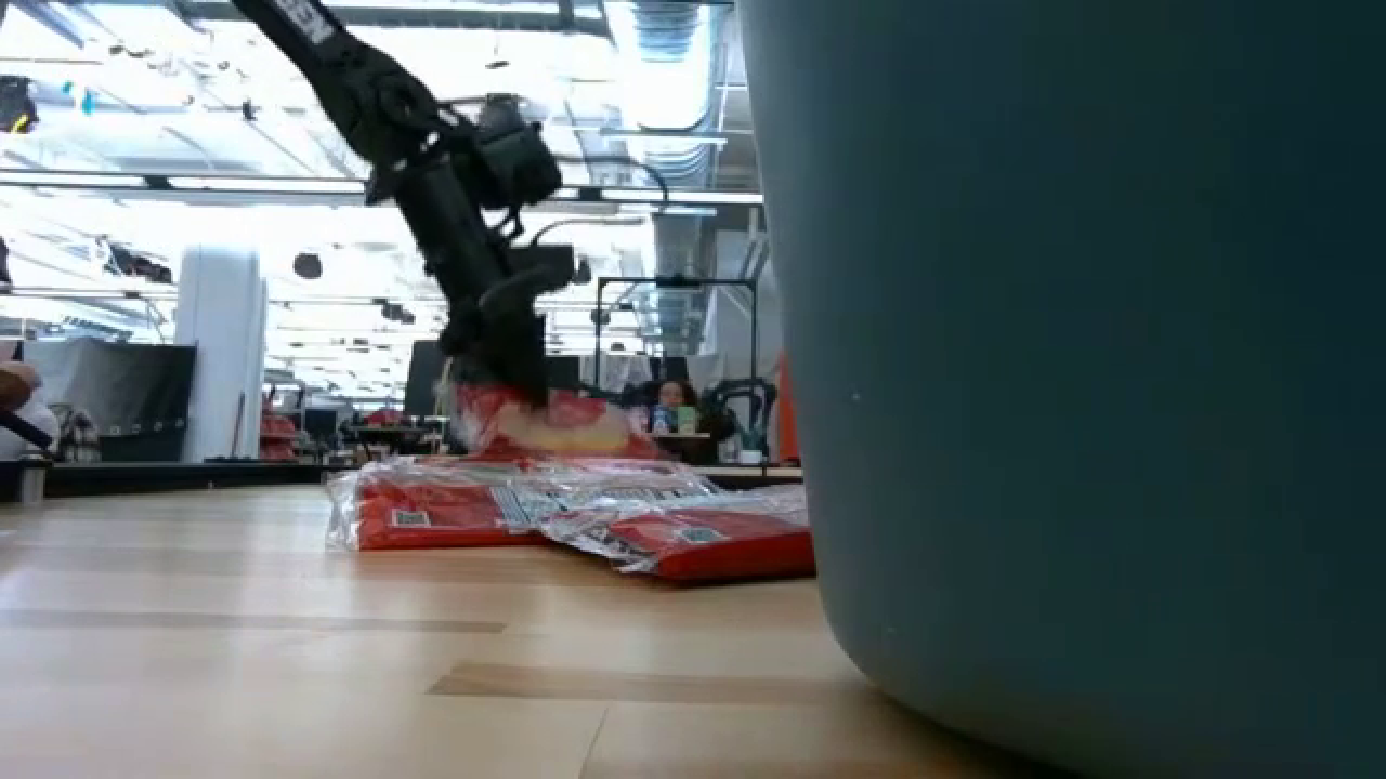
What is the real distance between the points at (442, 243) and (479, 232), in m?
0.030
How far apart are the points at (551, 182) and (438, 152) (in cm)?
9.3
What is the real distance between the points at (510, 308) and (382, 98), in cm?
18.6
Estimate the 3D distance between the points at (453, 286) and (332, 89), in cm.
16.4
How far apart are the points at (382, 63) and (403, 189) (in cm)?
8.9
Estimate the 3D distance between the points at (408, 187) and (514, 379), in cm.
16.8
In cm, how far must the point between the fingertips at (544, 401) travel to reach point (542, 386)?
1.5
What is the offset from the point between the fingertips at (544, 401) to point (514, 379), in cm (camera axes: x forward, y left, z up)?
-1.6, 2.2, 1.8
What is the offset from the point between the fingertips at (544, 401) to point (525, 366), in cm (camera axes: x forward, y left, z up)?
-2.0, 1.2, 2.9
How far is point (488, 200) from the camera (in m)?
0.587
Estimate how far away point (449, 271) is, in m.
0.553
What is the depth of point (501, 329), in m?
0.548
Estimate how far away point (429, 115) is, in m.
0.534
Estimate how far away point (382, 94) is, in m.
0.518
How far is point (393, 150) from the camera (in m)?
0.551
